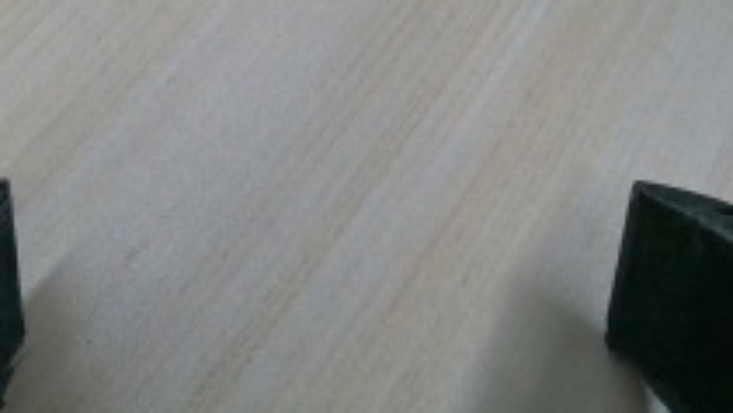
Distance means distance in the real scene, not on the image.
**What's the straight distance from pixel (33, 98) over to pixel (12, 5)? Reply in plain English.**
It comes to 2.1 centimetres.

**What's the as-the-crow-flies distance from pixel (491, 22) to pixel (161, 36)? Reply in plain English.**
~5.7 centimetres

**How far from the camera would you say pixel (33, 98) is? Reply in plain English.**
11.6 centimetres.

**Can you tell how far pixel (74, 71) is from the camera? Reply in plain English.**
Looks like 12.0 centimetres.

